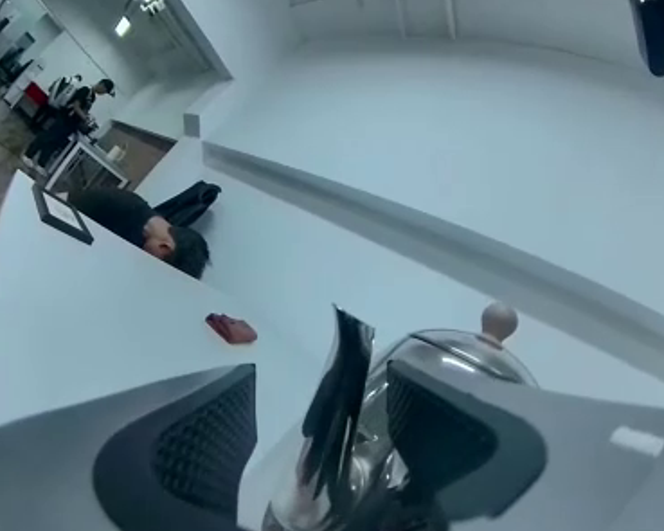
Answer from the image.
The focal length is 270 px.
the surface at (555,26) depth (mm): 1065
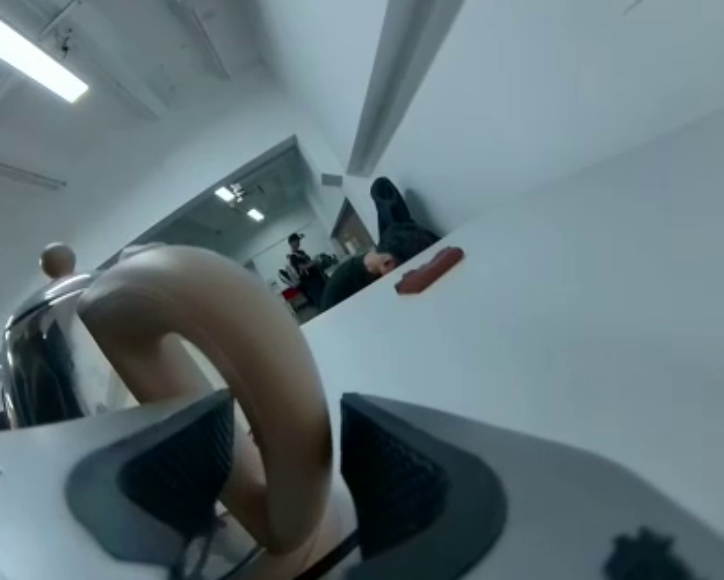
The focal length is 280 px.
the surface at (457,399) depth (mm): 198
